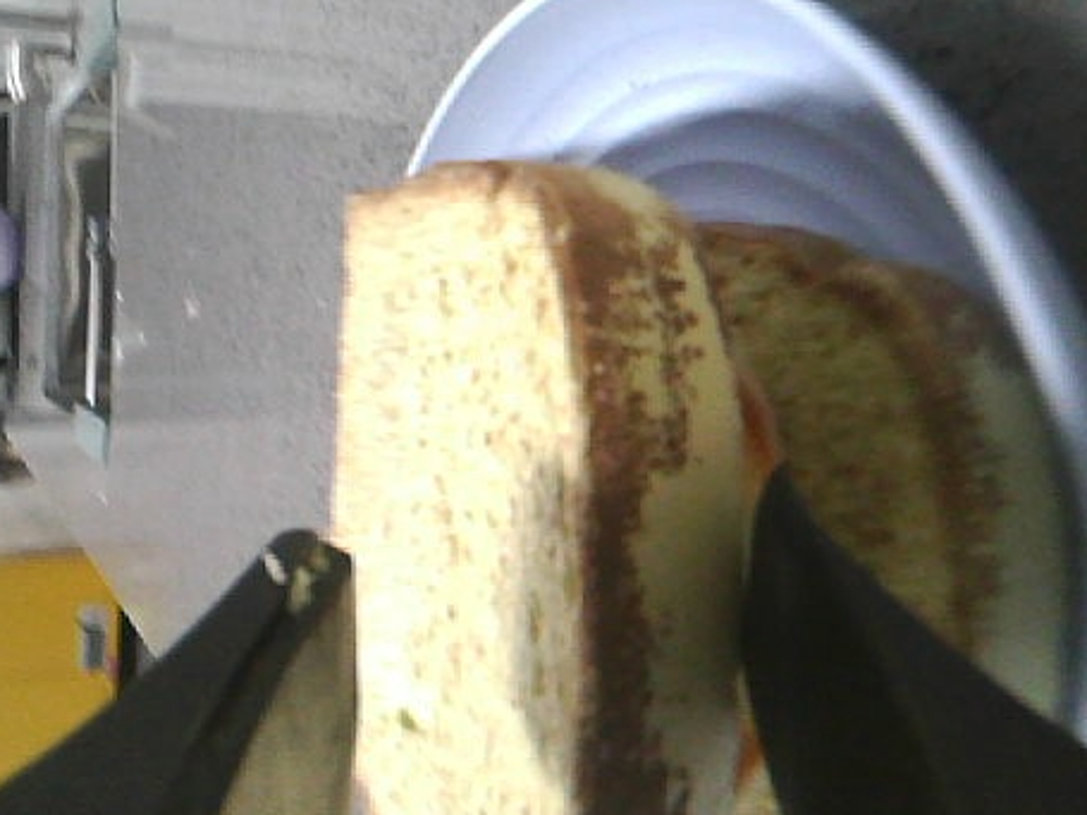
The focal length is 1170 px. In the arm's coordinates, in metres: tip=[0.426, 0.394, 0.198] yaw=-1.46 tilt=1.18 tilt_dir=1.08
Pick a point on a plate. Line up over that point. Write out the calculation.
Plate: at (686, 72)
Spot straight below the gripper: (569, 612)
Error right in the picture ≈ -0.051 m, ignoring height (the point only appears right of the landing spot because of the viewpoint)
Error up in the picture ≈ 0.083 m
Picture right, in the arm's axes = (cos(yaw), sin(yaw)) = (cos(-1.46), sin(-1.46)) = (0.111, -0.994)
Picture up, in the arm's axes = (-sin(yaw), cos(yaw)) = (0.994, 0.111)
Move = error right × picture right + error up × picture up = -0.051 × (0.111, -0.994) + 0.083 × (0.994, 0.111) = (0.077, 0.060) m
New position = tip + move = (0.426, 0.394) + (0.077, 0.060) = (0.503, 0.454) m
Distance to move = √(0.077² + 0.060²) = 0.098 m
Lined up to begin with (within 0.02 m)? 0.098 ≥ 0.02, so no
